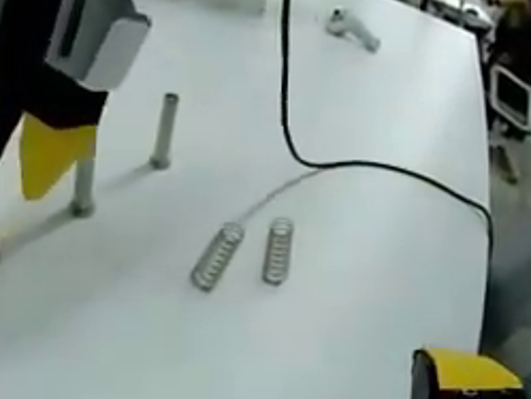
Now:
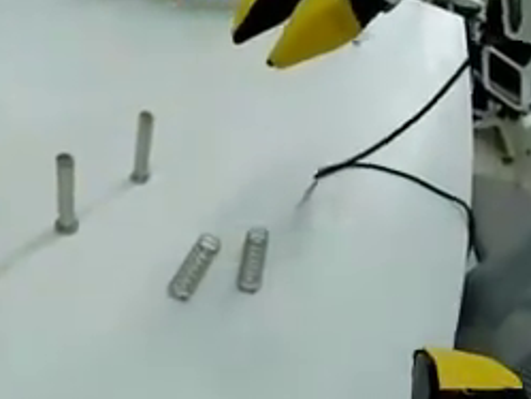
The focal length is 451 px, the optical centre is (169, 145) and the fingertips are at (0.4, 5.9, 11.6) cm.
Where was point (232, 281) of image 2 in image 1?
[255, 272]
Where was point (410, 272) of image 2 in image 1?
[434, 272]
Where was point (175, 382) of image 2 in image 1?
[195, 377]
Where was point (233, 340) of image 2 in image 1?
[250, 332]
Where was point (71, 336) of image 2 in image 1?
[84, 323]
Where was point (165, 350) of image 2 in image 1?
[179, 340]
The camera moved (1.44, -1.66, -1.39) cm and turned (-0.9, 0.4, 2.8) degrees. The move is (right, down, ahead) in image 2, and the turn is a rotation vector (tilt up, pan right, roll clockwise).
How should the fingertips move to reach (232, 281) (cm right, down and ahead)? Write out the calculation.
Same point in image 1: (255, 272)
Lens distortion: too large to triangulate
Depth: about 28.3 cm
Right of the camera: about 4.1 cm
Down from the camera: about 8.9 cm
Offset = (right, down, depth) - fingertips = (4.1, 8.9, 28.3) - (0.4, 5.9, 11.6) = (3.7, 3.0, 16.7) cm
If I closed now, would that point be between the fingertips? no
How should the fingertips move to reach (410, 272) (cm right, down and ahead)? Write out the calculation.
Same point in image 1: (434, 272)
Lens distortion: too large to triangulate
Depth: about 30.2 cm
Right of the camera: about 18.5 cm
Down from the camera: about 9.8 cm
Offset = (right, down, depth) - fingertips = (18.5, 9.8, 30.2) - (0.4, 5.9, 11.6) = (18.1, 3.9, 18.6) cm
If I closed now, would that point be between the fingertips? no
